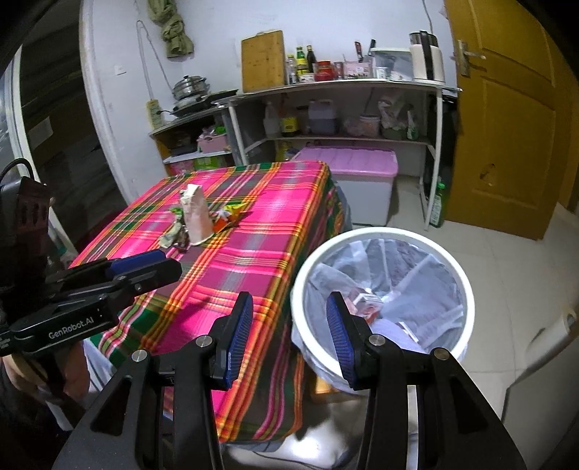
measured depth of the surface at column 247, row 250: 31 cm
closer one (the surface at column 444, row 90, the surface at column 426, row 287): the surface at column 426, row 287
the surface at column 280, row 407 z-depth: 22 cm
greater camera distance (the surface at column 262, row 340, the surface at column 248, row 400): the surface at column 262, row 340
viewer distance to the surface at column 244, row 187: 49 cm
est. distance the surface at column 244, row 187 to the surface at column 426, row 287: 42 cm
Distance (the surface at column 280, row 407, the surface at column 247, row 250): 22 cm
